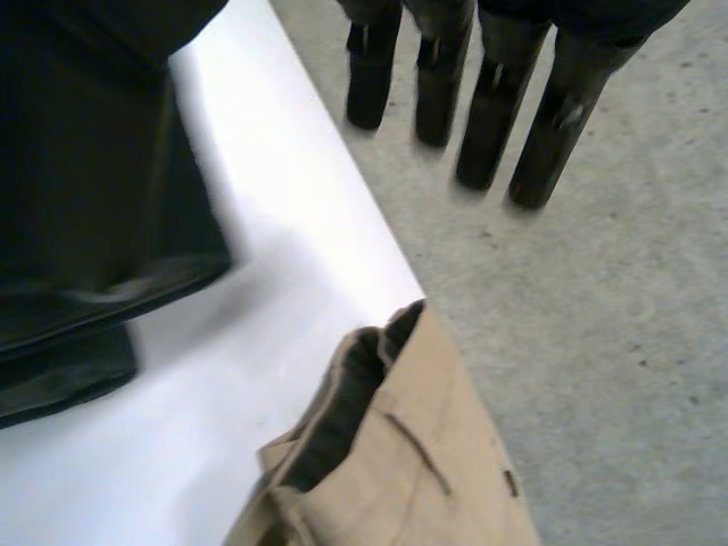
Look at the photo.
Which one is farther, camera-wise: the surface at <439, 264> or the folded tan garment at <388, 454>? The surface at <439, 264>.
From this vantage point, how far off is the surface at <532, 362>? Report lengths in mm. 594mm.
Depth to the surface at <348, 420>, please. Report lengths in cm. 25cm.
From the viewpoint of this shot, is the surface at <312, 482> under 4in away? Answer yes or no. No.
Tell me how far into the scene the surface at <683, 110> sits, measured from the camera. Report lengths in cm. 48cm.
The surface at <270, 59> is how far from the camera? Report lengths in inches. 19in.
